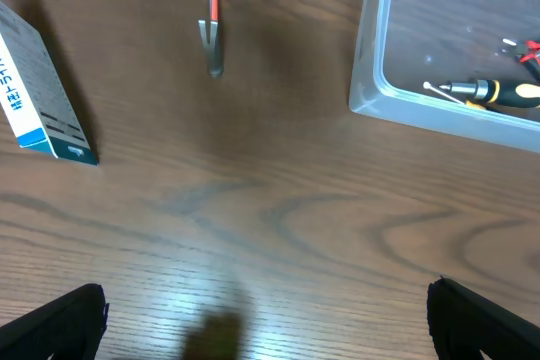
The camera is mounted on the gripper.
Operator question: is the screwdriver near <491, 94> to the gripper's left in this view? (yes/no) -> No
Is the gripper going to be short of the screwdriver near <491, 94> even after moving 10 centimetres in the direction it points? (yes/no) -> Yes
